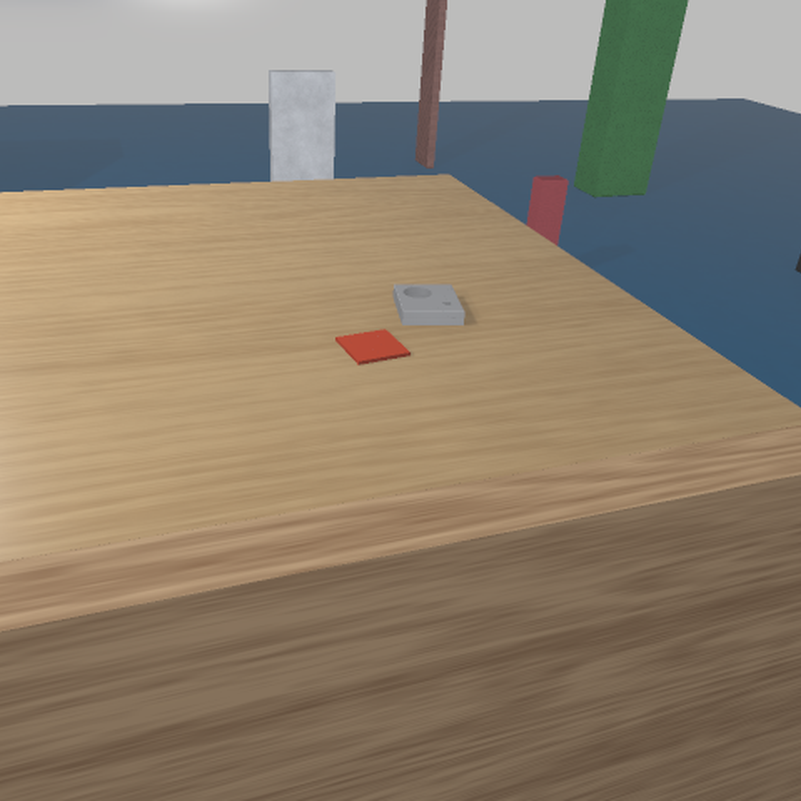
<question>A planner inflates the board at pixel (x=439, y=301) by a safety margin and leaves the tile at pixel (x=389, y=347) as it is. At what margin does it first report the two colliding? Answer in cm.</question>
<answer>About 2 cm.</answer>
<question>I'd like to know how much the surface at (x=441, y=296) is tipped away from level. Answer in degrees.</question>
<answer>About 1 degree.</answer>
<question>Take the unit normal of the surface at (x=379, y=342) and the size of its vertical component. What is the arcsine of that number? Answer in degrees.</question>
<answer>About 90 degrees.</answer>
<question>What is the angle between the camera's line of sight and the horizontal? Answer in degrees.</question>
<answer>About 30 degrees.</answer>
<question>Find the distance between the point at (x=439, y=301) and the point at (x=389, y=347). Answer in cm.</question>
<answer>About 10 cm.</answer>
